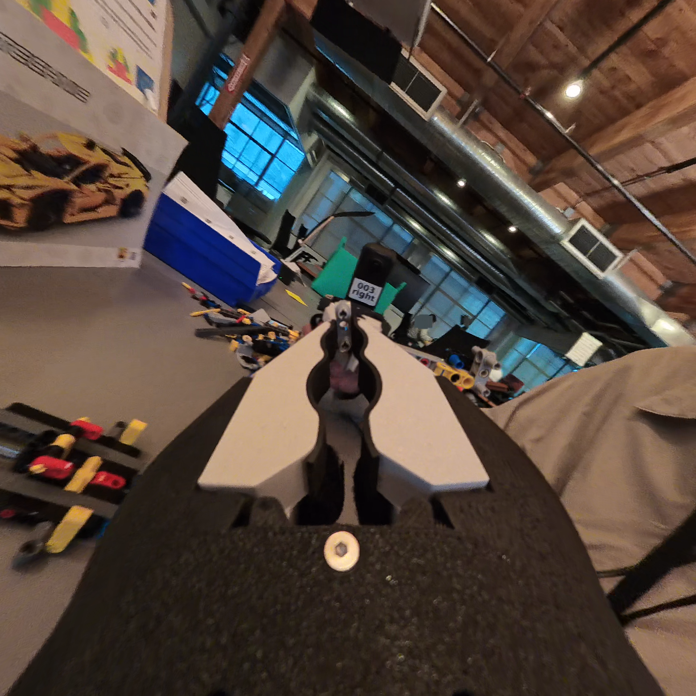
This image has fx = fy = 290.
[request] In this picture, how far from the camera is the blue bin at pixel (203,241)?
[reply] 504 mm
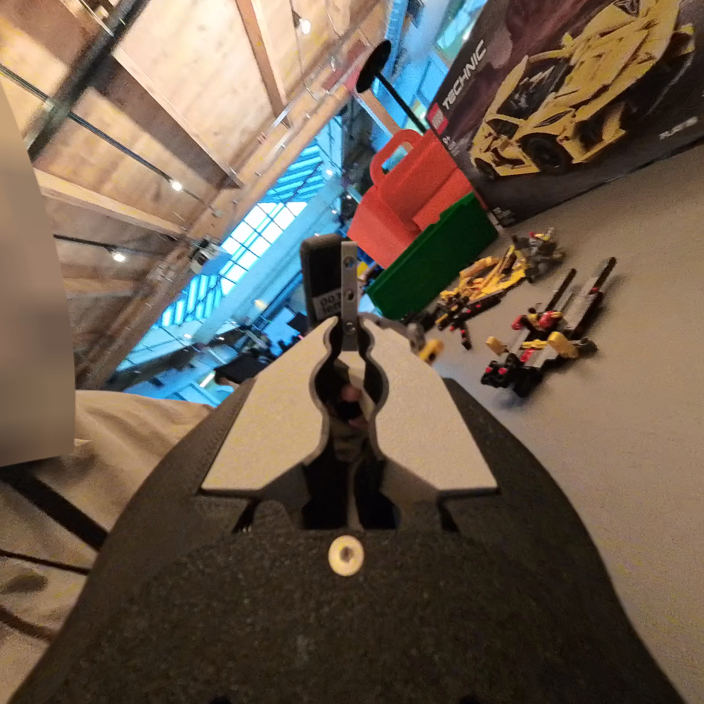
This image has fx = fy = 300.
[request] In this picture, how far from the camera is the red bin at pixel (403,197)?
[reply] 770 mm
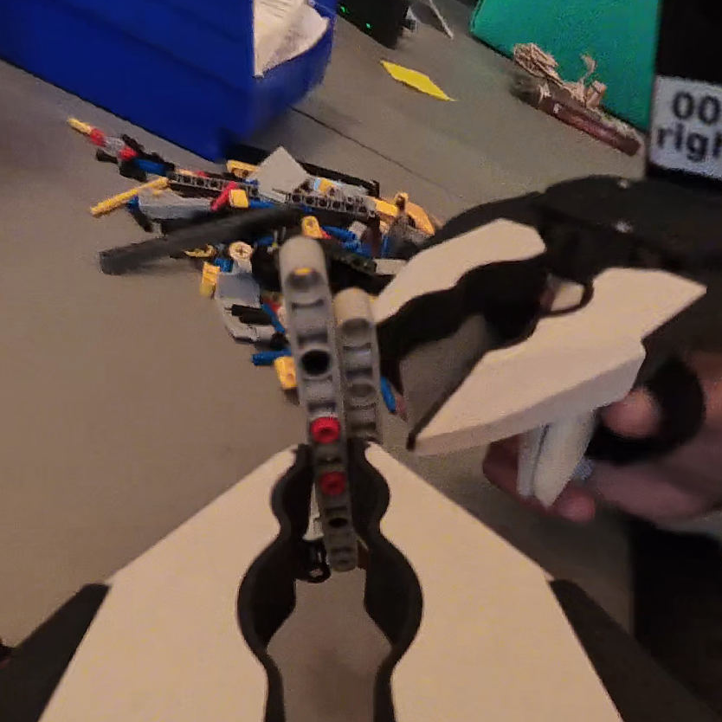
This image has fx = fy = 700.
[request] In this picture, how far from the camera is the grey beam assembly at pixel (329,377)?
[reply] 129 mm
